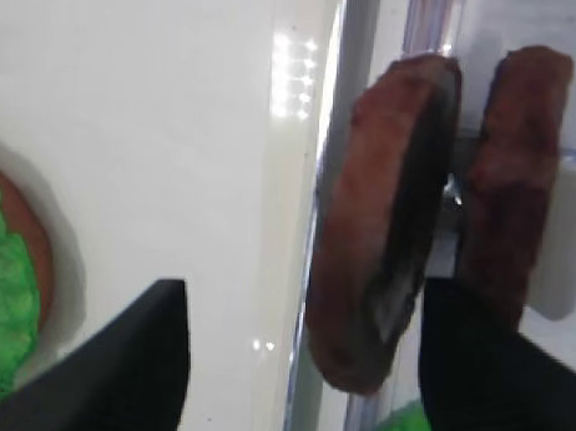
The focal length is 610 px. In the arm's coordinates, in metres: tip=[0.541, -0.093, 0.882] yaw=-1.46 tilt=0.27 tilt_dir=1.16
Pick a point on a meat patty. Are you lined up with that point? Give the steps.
Meat patty: at (385, 227)
Spot straight below the gripper: (307, 312)
Error right in the image ≈ 0.015 m
Error up in the image ≈ 0.019 m
Image right, in the arm's axes = (cos(yaw), sin(yaw)) = (cos(-1.46), sin(-1.46)) = (0.111, -0.994)
Image up, in the arm's axes = (-sin(yaw), cos(yaw)) = (0.994, 0.111)
Move = error right * image right + error up * image up = 0.015 * (0.111, -0.994) + 0.019 * (0.994, 0.111) = (0.021, -0.013) m
Goal = tip + move = (0.541, -0.093) + (0.021, -0.013) = (0.562, -0.106) m
Distance to move = sqrt(0.021^2 + (-0.013)^2) = 0.025 m
Lined up (within 0.02 m)? 0.025 >= 0.02, so no
